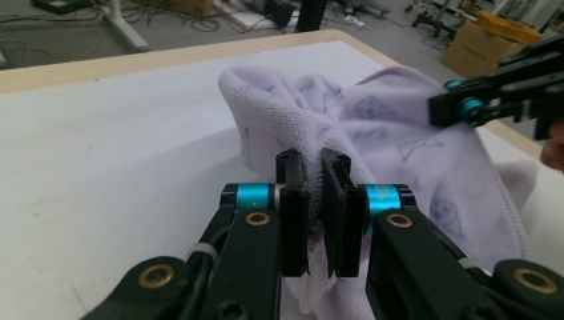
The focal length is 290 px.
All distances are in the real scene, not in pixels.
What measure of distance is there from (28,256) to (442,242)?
202mm

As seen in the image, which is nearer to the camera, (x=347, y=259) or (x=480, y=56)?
(x=347, y=259)

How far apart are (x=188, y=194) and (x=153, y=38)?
1794mm

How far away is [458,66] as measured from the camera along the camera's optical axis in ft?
8.01

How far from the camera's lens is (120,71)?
302 millimetres

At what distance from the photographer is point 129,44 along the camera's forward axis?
153.2cm

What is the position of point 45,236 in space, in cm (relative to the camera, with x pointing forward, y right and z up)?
(16.7, -13.8, -4.5)

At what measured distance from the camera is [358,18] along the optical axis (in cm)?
292.7

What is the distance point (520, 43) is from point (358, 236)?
2.89 meters

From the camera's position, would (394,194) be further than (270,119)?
No

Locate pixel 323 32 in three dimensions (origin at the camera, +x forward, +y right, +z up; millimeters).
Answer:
(578, 83, 255)

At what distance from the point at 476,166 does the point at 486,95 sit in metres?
0.05

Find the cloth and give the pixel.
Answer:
[371,134]

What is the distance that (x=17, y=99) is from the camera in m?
0.24

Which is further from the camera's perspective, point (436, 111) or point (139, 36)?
point (139, 36)

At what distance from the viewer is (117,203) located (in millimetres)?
192

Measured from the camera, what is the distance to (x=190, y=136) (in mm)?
253

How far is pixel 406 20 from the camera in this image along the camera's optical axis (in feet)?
10.90
